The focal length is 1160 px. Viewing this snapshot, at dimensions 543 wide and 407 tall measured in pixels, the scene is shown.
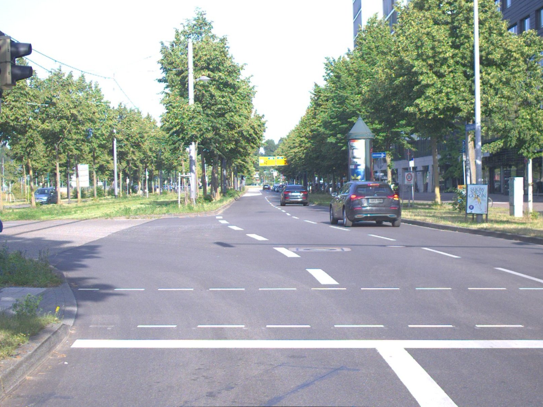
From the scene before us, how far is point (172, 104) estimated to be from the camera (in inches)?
2511

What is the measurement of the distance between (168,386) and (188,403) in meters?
0.63

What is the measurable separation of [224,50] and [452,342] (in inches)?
2180

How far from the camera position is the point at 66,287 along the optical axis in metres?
16.1

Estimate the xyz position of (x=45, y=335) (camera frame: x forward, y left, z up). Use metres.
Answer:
(10.08, 1.96, -1.14)

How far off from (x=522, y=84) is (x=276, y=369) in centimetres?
3659

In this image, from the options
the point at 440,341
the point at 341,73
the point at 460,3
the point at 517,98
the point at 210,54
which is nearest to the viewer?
the point at 440,341

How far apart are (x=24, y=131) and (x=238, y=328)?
5690 cm

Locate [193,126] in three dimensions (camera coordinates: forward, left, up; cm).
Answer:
(5550, 371, 367)

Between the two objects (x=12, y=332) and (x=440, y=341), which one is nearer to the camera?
(x=12, y=332)

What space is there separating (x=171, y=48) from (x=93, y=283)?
5036 cm

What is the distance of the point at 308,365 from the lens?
956 centimetres

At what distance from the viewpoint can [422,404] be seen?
7.94m

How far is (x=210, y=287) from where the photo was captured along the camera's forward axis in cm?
1649

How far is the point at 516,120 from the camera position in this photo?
3686cm

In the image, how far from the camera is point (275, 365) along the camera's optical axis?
379 inches

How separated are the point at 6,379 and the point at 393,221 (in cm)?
2841

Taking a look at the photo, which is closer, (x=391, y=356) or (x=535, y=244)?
(x=391, y=356)

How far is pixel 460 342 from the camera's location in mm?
10922

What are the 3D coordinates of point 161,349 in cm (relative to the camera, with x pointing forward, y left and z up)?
(1046, 99, -131)

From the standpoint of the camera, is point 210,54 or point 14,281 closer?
point 14,281

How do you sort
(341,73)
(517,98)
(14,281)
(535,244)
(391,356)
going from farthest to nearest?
(341,73), (517,98), (535,244), (14,281), (391,356)

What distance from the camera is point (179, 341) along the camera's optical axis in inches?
434
